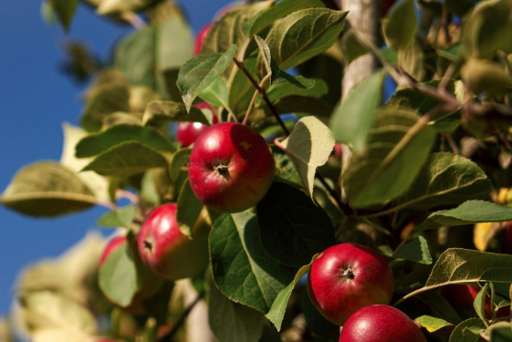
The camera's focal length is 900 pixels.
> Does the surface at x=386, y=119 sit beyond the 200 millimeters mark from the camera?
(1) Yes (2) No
1
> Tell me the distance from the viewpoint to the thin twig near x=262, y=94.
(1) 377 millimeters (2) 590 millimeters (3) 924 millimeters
2
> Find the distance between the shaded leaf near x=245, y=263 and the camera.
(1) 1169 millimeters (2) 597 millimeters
2
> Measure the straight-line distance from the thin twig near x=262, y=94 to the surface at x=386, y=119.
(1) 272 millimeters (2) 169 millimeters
2
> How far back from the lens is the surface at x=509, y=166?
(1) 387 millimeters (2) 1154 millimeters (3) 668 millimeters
3
